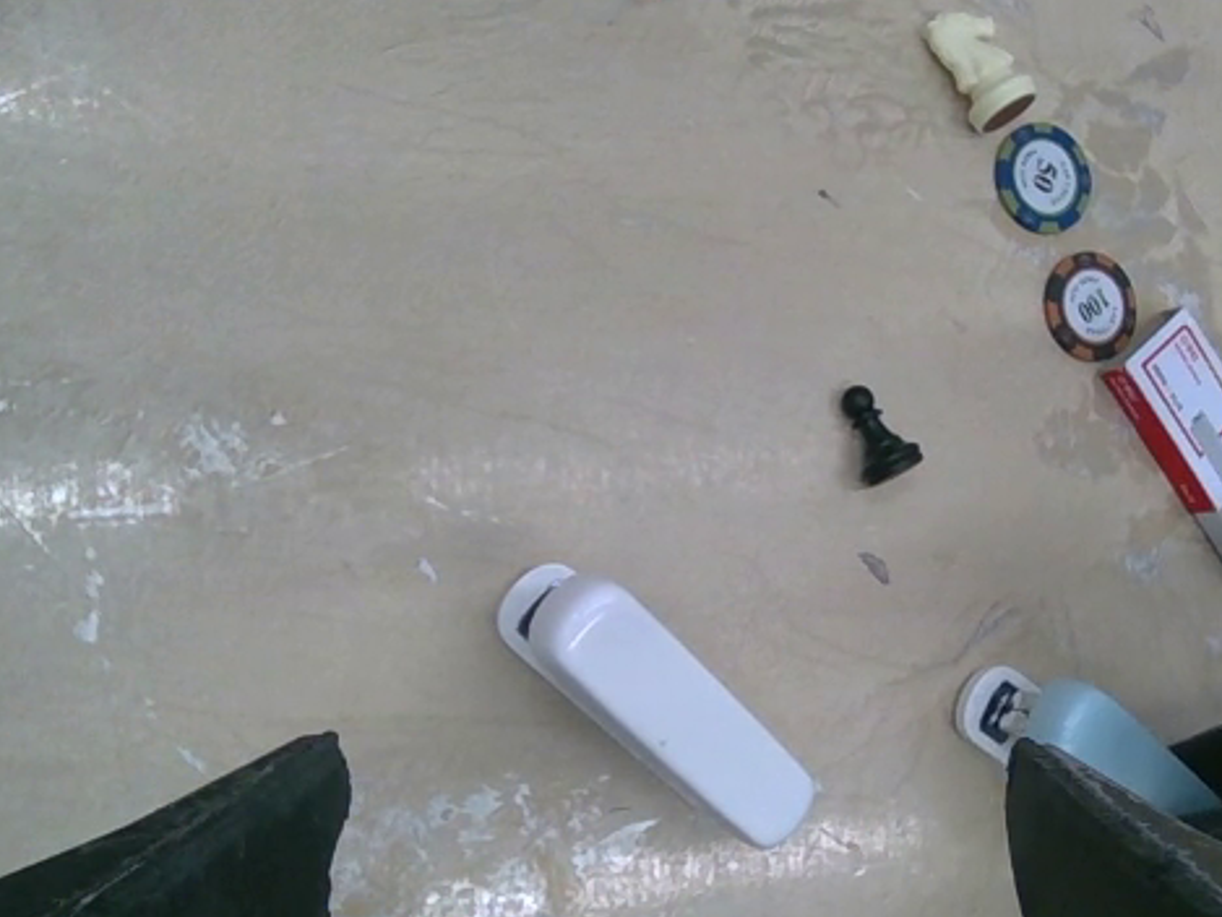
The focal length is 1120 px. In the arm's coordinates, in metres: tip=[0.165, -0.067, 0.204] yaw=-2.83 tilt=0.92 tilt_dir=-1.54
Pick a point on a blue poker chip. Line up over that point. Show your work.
Blue poker chip: at (1046, 181)
Going straight down, the gripper lands at: (477, 671)
Gap right in the image ≈ 0.197 m
Gap up in the image ≈ 0.173 m
Image right, in the arm's axes = (cos(yaw), sin(yaw)) = (cos(-2.83), sin(-2.83)) = (-0.952, -0.307)
Image up, in the arm's axes = (-sin(yaw), cos(yaw)) = (0.307, -0.952)
Move = gap right × image right + gap up × image up = 0.197 × (-0.952, -0.307) + 0.173 × (0.307, -0.952) = (-0.134, -0.225) m
Target = tip + move = (0.165, -0.067) + (-0.134, -0.225) = (0.031, -0.292) m
Length of the move = √((-0.134)² + (-0.225)²) = 0.262 m
Lined up to begin with (within 0.02 m)? 0.262 ≥ 0.02, so no
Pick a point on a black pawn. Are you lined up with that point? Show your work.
Black pawn: at (892, 454)
Going straight down, the gripper lands at: (477, 671)
Gap right in the image ≈ 0.128 m
Gap up in the image ≈ 0.069 m
Image right, in the arm's axes = (cos(yaw), sin(yaw)) = (cos(-2.83), sin(-2.83)) = (-0.952, -0.307)
Image up, in the arm's axes = (-sin(yaw), cos(yaw)) = (0.307, -0.952)
Move = gap right × image right + gap up × image up = 0.128 × (-0.952, -0.307) + 0.069 × (0.307, -0.952) = (-0.101, -0.105) m
Target = tip + move = (0.165, -0.067) + (-0.101, -0.105) = (0.064, -0.172) m
Length of the move = √((-0.101)² + (-0.105)²) = 0.146 m
Lined up (within 0.02 m)? 0.146 ≥ 0.02, so no
